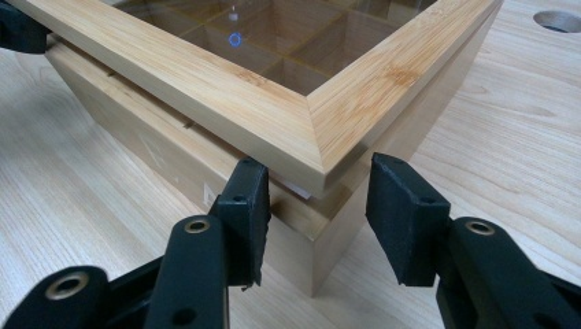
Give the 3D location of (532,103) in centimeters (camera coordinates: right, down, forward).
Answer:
(20.1, -5.0, 24.5)

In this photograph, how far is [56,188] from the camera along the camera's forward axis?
21.2 cm

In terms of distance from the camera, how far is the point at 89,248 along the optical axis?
183 millimetres

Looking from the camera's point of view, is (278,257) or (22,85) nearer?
(278,257)

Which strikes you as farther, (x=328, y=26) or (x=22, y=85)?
(x=22, y=85)

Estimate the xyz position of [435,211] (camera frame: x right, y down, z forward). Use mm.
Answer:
(34, 11, 70)

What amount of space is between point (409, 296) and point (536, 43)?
302mm

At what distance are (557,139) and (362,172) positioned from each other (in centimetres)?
20.7

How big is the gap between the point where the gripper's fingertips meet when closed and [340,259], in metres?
0.08

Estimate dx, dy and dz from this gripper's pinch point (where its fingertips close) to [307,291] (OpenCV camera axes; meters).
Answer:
(0.000, 0.060, 0.042)

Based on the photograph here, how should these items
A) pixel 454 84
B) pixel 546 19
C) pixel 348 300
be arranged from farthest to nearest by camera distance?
pixel 546 19, pixel 454 84, pixel 348 300

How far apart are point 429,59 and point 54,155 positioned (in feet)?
0.88

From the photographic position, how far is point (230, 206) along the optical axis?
0.07m

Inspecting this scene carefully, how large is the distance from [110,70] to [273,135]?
141mm

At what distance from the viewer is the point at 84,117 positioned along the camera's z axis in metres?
0.26

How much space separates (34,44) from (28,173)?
0.328 feet

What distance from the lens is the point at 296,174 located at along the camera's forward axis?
82mm

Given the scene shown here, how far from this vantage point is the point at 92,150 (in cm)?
23.4

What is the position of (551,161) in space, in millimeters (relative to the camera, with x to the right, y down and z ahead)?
(184, -2, 208)

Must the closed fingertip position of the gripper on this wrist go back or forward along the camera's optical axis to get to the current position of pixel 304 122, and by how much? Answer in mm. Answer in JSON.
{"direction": "back", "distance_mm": 27}

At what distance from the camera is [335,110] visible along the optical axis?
8.9 cm

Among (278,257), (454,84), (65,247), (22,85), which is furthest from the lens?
(22,85)

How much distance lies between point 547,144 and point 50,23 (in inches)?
13.06

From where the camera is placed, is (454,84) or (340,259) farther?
(454,84)

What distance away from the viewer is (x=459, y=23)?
0.15m

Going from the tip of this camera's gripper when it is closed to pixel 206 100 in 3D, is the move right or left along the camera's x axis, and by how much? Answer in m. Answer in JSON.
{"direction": "left", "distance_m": 0.035}

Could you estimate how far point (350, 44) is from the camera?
21.4cm
